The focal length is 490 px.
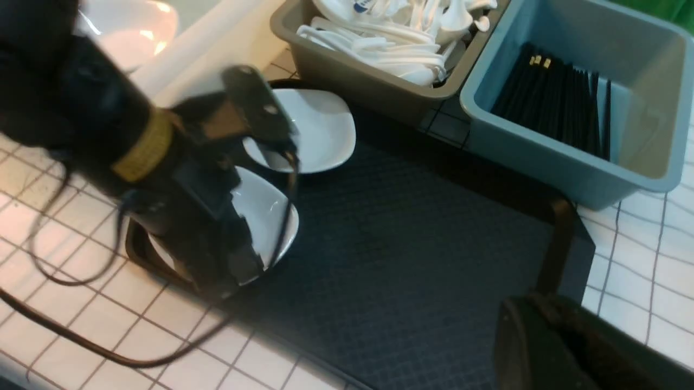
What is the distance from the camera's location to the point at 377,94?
56.3cm

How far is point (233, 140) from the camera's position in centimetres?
26.7

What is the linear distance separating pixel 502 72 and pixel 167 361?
50.7 cm

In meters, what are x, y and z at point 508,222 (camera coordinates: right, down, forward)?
(0.175, 0.024, 0.532)

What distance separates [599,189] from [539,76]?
0.214 m

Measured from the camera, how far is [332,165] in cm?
52.8

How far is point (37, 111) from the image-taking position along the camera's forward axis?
0.213 meters

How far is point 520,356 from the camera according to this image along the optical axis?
0.100m

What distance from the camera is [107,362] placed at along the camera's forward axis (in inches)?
16.38

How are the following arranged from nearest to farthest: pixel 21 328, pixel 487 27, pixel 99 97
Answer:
1. pixel 99 97
2. pixel 21 328
3. pixel 487 27

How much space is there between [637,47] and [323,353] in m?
0.550

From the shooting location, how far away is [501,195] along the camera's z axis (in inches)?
21.71

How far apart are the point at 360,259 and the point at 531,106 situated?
0.316 metres

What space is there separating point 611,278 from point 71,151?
1.632ft

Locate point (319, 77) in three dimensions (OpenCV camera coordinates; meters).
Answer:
(-0.033, -0.147, 0.588)

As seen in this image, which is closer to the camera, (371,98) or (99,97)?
(99,97)

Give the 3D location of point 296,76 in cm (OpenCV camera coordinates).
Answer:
(-6.4, -16.1, 63.4)

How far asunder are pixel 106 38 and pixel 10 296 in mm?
274

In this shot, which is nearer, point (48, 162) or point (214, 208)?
point (214, 208)

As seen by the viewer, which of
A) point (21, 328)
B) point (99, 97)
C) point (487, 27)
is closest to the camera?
point (99, 97)

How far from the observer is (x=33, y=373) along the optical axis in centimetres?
40.6

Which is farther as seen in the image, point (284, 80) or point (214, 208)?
point (284, 80)

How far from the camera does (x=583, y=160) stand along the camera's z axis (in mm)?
483
